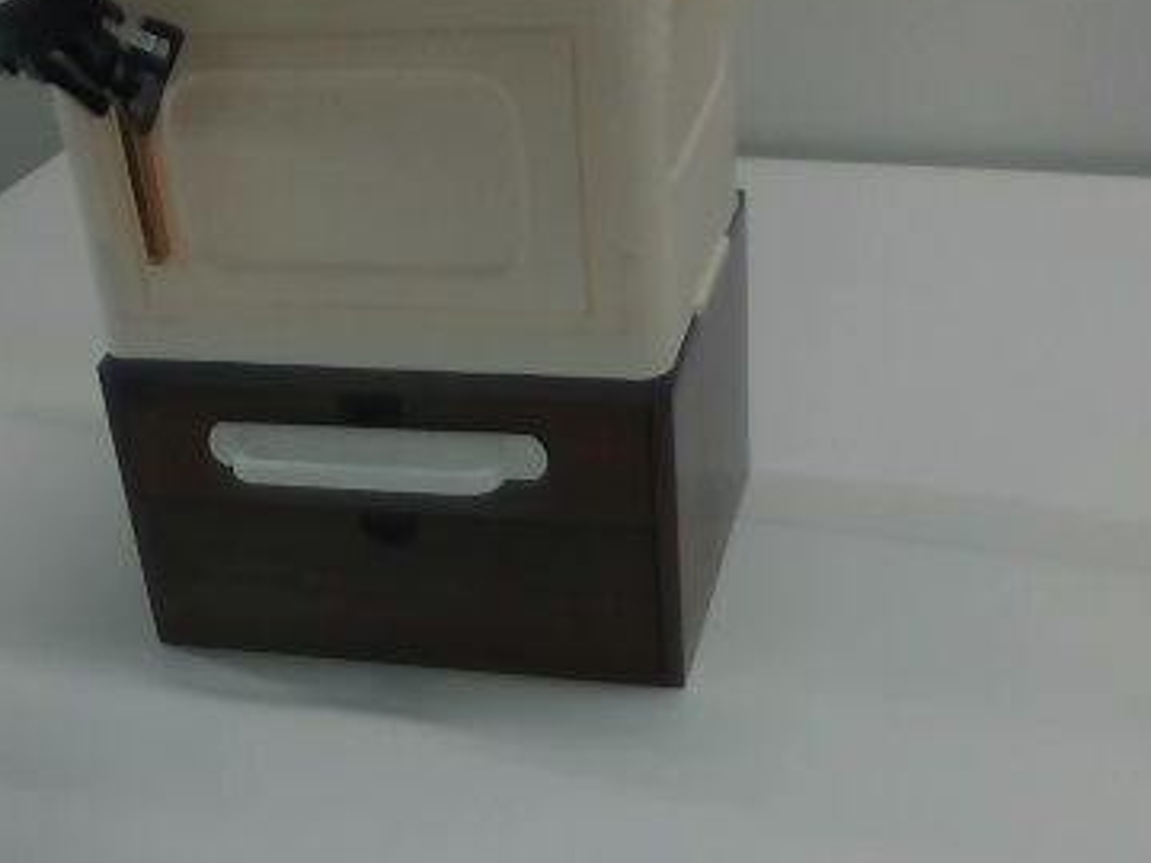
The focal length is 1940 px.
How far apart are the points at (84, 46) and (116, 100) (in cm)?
5.8
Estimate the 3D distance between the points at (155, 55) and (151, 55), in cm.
0.2
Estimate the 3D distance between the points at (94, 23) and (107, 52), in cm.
2.1
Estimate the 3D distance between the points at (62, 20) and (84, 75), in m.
0.062
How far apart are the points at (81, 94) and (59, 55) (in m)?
0.085
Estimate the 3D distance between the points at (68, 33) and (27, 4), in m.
0.036
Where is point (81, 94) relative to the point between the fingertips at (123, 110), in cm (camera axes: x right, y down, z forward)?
-2.0, -0.4, -2.1
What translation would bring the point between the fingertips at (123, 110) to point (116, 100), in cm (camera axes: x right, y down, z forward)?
0.3, 0.7, -5.1
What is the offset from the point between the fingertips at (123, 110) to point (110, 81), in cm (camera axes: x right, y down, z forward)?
0.1, 0.2, -6.9
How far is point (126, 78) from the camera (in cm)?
100.7
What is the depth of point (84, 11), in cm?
92.4
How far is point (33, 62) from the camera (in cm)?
98.6
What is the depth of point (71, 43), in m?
0.956
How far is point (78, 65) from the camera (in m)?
0.966
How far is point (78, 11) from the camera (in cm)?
92.0
